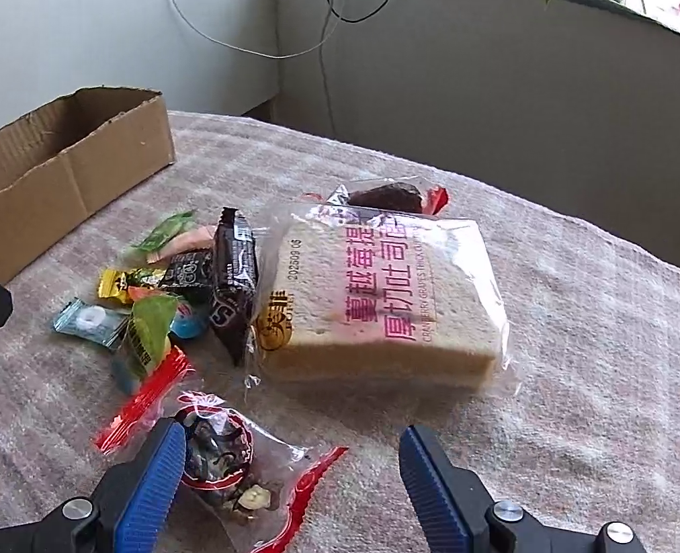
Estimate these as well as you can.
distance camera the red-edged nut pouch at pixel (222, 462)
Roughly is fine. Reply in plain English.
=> 13 centimetres.
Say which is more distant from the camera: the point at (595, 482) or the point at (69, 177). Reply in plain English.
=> The point at (69, 177).
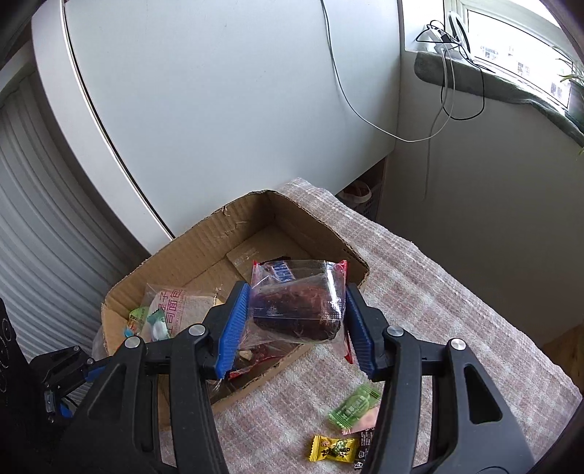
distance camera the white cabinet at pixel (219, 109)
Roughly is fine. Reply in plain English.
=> 24 centimetres.
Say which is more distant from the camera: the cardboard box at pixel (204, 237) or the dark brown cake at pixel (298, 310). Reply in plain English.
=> The cardboard box.
